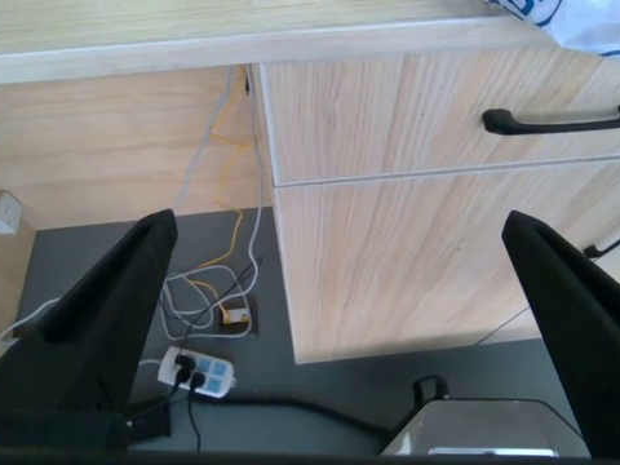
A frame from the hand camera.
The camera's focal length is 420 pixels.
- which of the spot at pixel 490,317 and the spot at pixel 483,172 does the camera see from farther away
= spot at pixel 490,317
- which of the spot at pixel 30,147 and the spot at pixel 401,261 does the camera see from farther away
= spot at pixel 30,147
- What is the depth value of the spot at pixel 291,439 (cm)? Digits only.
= 92.9
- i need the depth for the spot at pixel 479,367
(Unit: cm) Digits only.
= 100.4
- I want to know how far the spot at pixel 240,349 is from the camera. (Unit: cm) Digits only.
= 100.5
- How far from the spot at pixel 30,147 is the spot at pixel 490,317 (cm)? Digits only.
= 97.3
